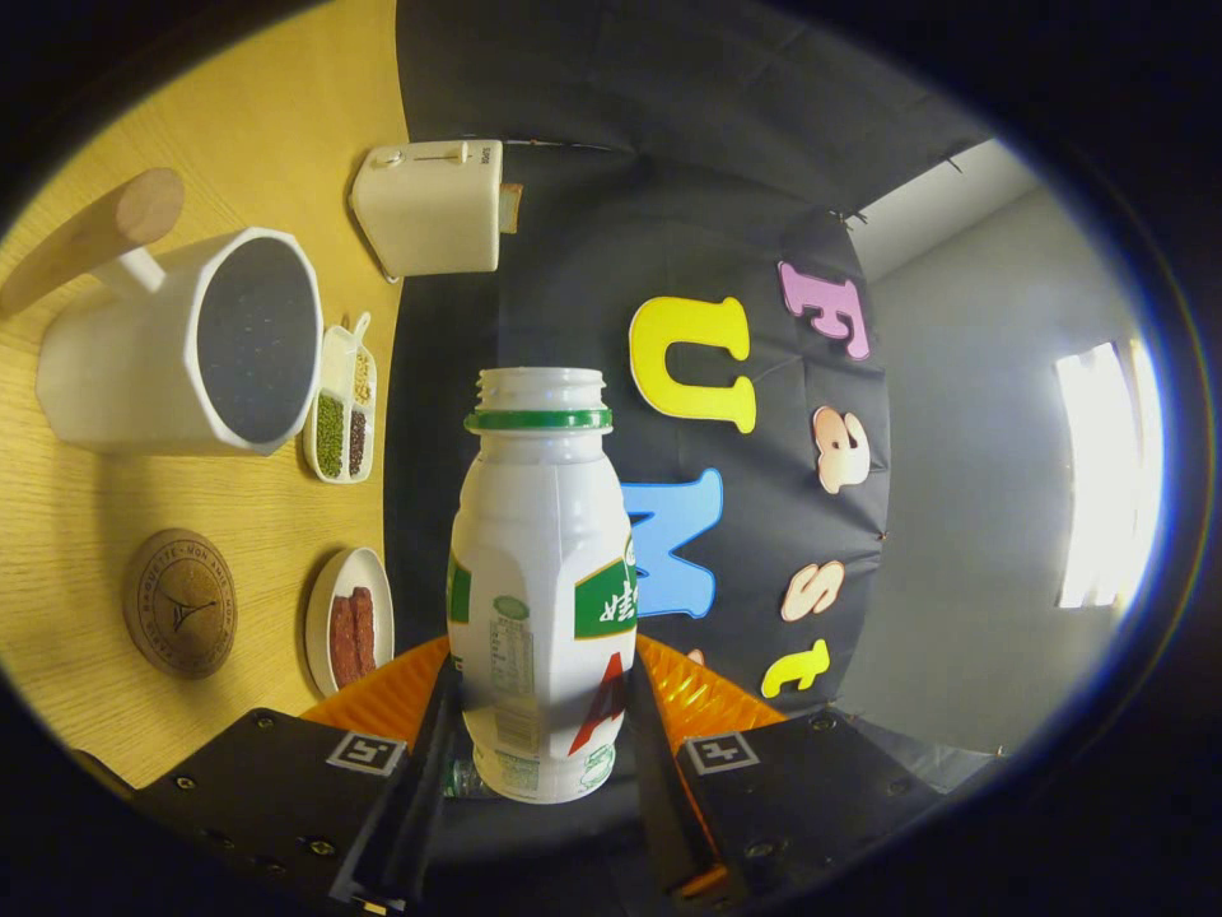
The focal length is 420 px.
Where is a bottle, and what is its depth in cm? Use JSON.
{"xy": [542, 558], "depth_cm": 9.4}
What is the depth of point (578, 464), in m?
0.099
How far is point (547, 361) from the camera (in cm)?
78.3
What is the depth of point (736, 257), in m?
0.873
